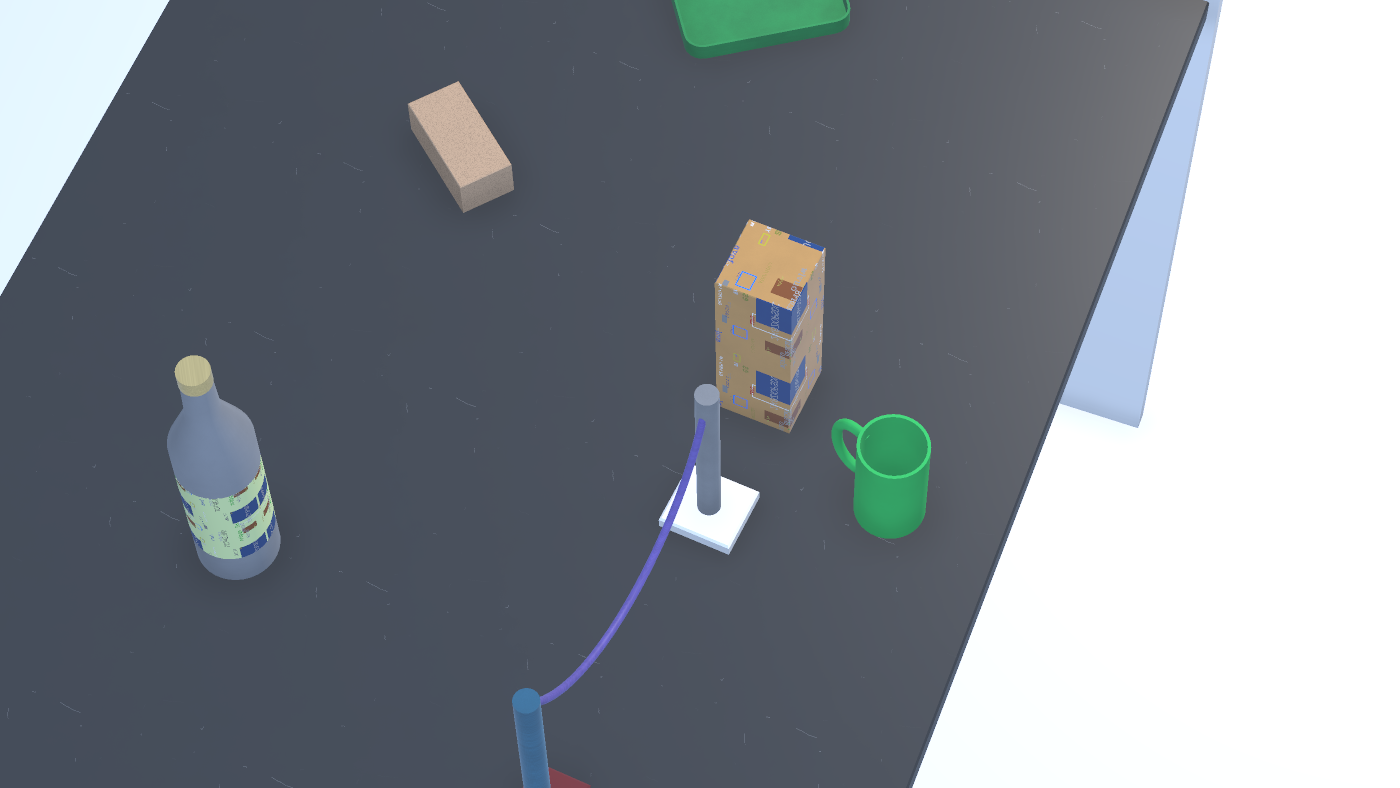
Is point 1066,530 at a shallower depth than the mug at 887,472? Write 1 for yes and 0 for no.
0
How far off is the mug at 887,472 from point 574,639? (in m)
Straight line: 0.33 m.
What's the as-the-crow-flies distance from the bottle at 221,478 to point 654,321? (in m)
Roughly 0.49 m in a straight line.
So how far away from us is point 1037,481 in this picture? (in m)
I'd estimate 4.12 m.
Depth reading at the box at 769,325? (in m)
Roughly 3.05 m from the viewpoint.
